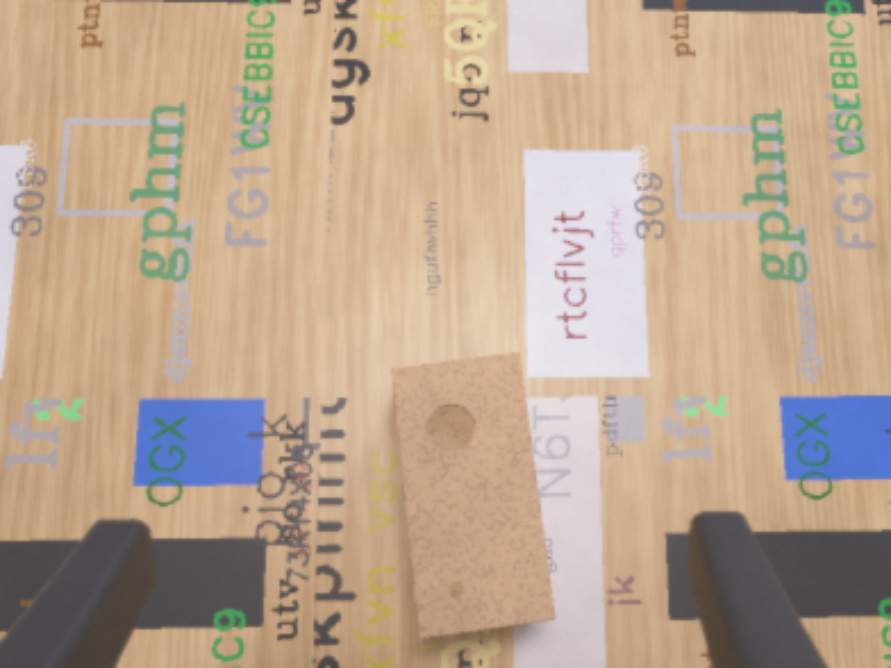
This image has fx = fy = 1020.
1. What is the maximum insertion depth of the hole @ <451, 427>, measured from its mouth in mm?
5
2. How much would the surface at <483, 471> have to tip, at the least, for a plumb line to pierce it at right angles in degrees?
0
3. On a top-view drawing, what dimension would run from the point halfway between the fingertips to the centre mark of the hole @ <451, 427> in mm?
31
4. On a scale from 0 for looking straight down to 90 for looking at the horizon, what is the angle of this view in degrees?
9
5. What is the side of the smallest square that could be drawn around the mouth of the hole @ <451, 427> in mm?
18
